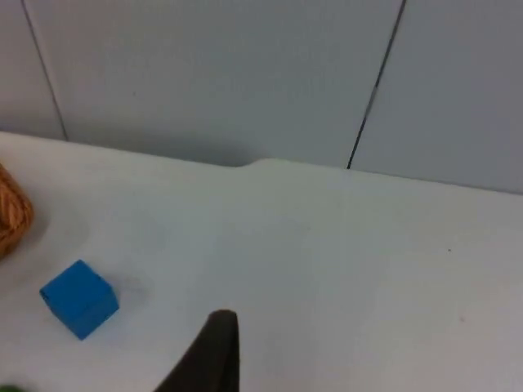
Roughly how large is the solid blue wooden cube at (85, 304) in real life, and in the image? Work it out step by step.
True size ≈ 6.6 cm
Endpoints: (60, 274), (102, 323)
Size in the image = √((102 - 60)² + (323 - 274)²) = 65 px
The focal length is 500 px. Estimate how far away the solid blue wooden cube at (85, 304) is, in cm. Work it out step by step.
Depth = focal length · true size / size in the image = 500 · 6.6 / 65 = 50.8 cm
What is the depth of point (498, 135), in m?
0.602
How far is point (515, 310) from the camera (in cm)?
57.2
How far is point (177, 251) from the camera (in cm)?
58.1
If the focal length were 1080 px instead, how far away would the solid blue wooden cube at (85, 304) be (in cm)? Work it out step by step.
Depth = focal length · true size / size in the image = 1080 · 6.6 / 65 = 109.7 cm
